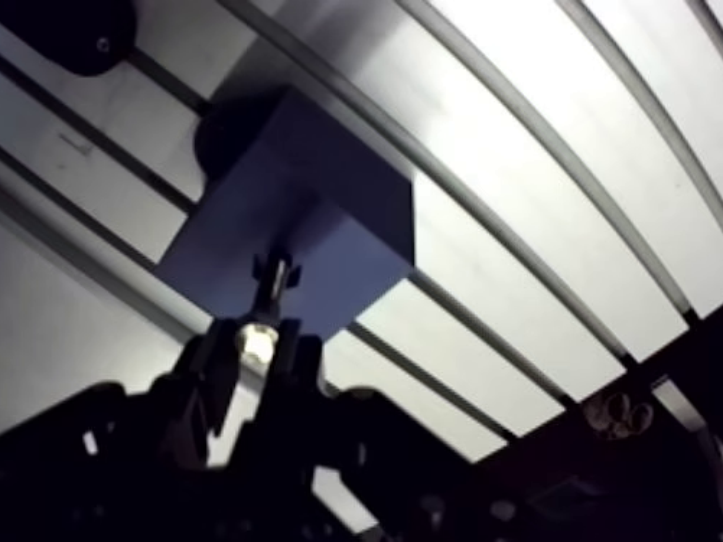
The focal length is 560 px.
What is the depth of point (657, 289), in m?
0.285
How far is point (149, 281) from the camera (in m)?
0.311
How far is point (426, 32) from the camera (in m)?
0.216
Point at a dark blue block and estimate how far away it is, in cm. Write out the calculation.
Position in the image: (306, 195)
Edges: (207, 189), (413, 248)
Apparent size = √((413 - 207)² + (248 - 189)²) = 214 px
Actual size ≈ 8.0 cm
Distance from the camera = focal length · actual size / apparent size = 560 · 8.0 / 214 = 20.9 cm
